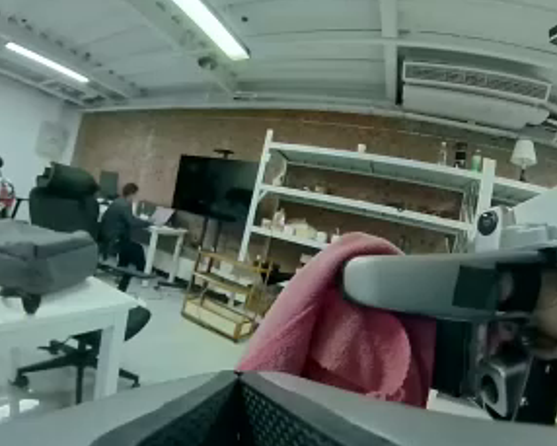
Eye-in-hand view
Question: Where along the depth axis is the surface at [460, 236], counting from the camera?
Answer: 9.2 ft

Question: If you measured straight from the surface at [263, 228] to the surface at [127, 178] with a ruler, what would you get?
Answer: 9.8 ft

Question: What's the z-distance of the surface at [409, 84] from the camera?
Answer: 8.4 ft

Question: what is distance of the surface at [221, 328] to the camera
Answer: 8.4 ft

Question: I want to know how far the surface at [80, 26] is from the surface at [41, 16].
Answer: 1.7 ft

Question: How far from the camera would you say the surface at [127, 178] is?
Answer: 14.8 ft

